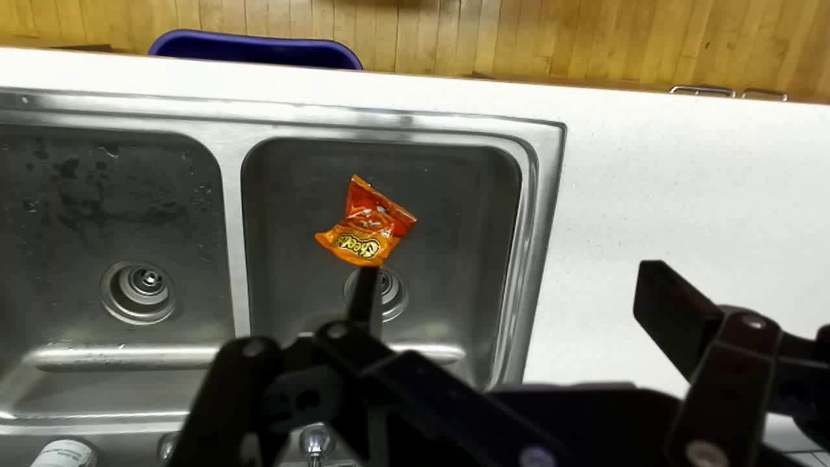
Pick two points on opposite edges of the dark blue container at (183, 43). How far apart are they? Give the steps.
Real size ≈ 34.2 cm
Edges: (155, 41), (356, 55)
Size in the image = √((356 - 155)² + (55 - 41)²) = 201 px
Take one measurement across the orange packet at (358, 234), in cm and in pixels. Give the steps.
Real size ≈ 12.2 cm
Edges: (342, 259), (385, 197)
Size in the image = √((385 - 342)² + (259 - 197)²) = 75 px
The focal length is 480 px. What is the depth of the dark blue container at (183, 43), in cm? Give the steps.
Depth = focal length × real size / size in the image = 480 × 34.2 / 201 = 81.7 cm
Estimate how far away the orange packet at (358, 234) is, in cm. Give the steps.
Depth = focal length × real size / size in the image = 480 × 12.2 / 75 = 78.1 cm
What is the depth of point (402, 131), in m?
0.581
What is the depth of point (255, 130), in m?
0.562
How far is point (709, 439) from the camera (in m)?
0.072
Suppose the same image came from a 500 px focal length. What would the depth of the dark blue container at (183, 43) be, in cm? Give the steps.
Depth = focal length × real size / size in the image = 500 × 34.2 / 201 = 85.1 cm
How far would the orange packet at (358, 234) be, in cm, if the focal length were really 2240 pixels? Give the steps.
Depth = focal length × real size / size in the image = 2240 × 12.2 / 75 = 364.4 cm
